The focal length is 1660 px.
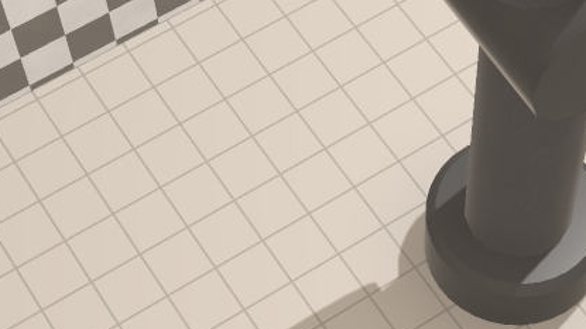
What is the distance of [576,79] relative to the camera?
53.2cm

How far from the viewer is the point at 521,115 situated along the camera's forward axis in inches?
22.58

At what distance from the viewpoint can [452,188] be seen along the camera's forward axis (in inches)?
26.84

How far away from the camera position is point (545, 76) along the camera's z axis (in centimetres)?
51.7

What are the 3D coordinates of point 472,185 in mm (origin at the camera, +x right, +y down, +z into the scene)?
(70, 8, 645)

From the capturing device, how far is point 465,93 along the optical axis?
74.6cm

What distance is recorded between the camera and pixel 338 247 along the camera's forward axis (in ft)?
2.33

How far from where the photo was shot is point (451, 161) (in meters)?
0.69

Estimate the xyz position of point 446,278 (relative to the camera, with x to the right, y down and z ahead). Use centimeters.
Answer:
(6.3, 4.7, 67.9)

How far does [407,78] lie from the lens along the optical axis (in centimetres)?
75.1

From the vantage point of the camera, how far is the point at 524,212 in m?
0.63

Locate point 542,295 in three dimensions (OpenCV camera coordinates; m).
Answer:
(0.100, 0.053, 0.661)
